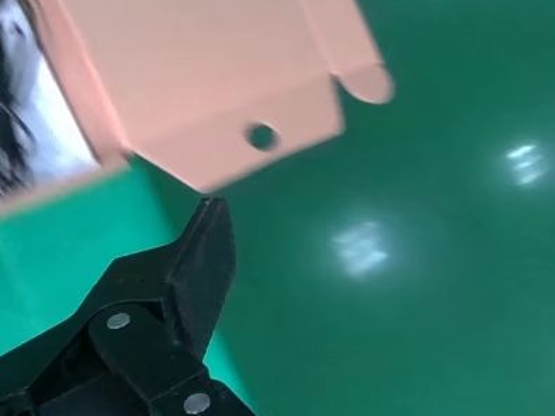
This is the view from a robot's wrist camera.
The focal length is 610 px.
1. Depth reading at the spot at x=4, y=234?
Approximately 0.427 metres.
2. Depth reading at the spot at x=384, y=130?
Approximately 0.616 metres.
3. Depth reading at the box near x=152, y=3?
Approximately 0.419 metres.
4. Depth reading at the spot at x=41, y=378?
Approximately 0.100 metres.
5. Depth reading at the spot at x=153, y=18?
Approximately 0.418 metres.
